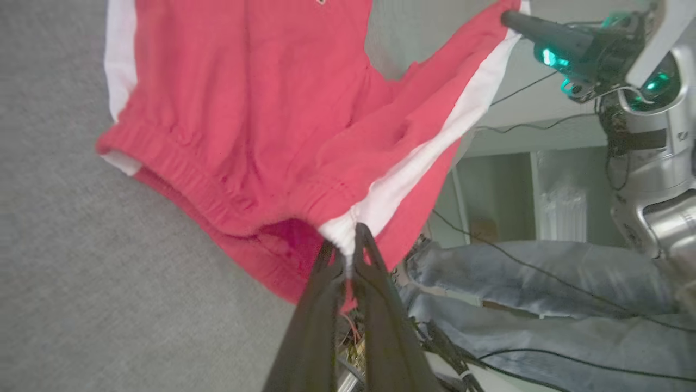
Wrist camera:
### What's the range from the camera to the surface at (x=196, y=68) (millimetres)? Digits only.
145

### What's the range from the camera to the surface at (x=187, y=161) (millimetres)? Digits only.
142

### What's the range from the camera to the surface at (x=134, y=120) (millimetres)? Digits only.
130

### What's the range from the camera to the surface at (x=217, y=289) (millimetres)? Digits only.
182

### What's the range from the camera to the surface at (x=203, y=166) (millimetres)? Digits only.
148

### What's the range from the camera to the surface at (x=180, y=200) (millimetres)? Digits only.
154

